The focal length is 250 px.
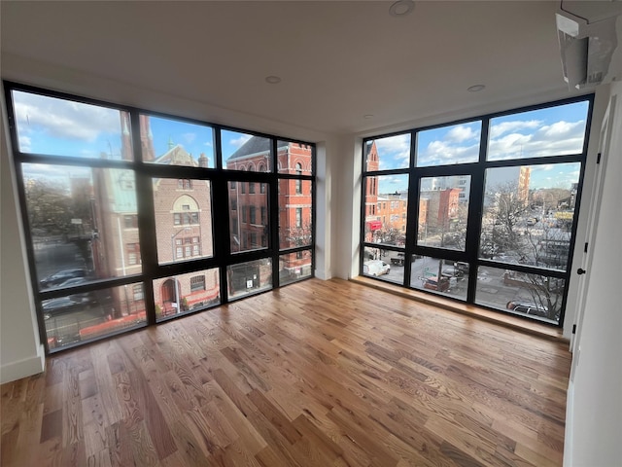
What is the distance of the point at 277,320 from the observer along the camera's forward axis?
126 inches

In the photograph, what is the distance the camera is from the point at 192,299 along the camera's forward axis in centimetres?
346

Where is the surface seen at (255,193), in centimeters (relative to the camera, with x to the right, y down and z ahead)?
(-89, -64, 395)

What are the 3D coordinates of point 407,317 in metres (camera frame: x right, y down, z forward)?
(1.28, 1.12, 3.28)

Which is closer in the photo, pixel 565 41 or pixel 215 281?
pixel 565 41

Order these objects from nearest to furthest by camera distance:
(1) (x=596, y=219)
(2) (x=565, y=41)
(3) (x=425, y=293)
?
(2) (x=565, y=41) < (1) (x=596, y=219) < (3) (x=425, y=293)

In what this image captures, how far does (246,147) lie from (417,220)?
294cm

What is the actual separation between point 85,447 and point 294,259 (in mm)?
3421

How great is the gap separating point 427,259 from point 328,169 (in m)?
2.31

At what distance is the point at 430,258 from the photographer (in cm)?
391

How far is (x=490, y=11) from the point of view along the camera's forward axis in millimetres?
1536

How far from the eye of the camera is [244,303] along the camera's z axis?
3754 mm

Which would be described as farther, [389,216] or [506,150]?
[389,216]

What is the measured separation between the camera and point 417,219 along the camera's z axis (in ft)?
13.1

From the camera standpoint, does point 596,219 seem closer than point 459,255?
Yes

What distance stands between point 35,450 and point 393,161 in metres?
4.90

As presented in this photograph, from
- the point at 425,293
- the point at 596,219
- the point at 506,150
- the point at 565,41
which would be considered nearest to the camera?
the point at 565,41

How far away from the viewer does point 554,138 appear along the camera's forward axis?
110 inches

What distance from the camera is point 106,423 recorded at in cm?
175

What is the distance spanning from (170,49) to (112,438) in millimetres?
2808

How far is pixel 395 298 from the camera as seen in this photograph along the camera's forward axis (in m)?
3.95

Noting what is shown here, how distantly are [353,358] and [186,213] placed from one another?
8.85 feet

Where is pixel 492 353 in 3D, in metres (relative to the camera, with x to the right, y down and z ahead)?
(1.85, 1.22, 2.52)
